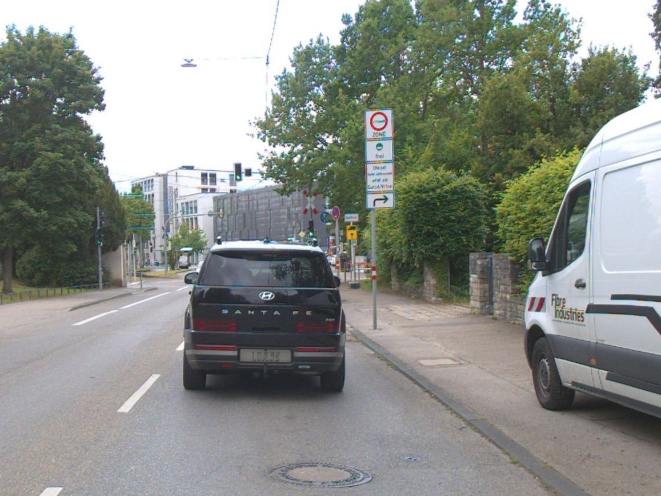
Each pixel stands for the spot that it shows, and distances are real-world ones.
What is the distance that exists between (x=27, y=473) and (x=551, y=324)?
16.6ft

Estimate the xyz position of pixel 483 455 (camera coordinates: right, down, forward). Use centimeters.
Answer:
(120, 156, 736)

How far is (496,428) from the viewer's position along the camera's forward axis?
8368 millimetres

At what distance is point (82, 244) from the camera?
171ft

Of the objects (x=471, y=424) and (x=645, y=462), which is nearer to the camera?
(x=645, y=462)

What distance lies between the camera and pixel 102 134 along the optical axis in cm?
4313

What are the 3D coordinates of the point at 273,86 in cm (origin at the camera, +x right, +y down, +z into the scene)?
(-285, -772, 4620)

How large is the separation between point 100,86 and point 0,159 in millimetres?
5554

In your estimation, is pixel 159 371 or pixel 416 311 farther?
pixel 416 311

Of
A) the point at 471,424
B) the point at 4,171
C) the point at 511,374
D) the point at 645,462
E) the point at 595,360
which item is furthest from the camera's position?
the point at 4,171

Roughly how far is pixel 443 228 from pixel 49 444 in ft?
70.0

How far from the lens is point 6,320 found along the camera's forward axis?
26.2 metres

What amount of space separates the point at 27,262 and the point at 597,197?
48.8 meters

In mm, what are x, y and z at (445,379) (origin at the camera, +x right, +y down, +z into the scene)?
(1424, 1555, 11573)

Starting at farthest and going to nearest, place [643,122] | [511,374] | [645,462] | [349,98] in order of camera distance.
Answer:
[349,98]
[511,374]
[643,122]
[645,462]

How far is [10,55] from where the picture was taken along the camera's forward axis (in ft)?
129

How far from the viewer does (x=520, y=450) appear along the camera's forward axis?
294 inches

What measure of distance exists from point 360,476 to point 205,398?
3.95m

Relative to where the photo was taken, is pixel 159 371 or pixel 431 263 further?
pixel 431 263

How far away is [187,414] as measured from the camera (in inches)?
354

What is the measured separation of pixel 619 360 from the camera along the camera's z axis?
7468 mm

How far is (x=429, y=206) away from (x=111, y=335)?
1239 centimetres

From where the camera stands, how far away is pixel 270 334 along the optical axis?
9.78m
